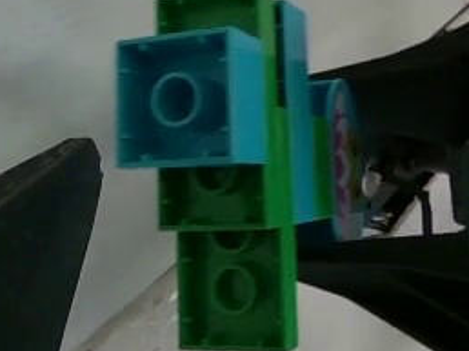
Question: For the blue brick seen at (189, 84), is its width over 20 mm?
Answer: Yes.

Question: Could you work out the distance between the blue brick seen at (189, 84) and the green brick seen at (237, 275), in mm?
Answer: Roughly 53 mm.

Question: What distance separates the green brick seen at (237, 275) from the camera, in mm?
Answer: Roughly 173 mm.

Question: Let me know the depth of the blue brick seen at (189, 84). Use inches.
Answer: Roughly 5.9 in.

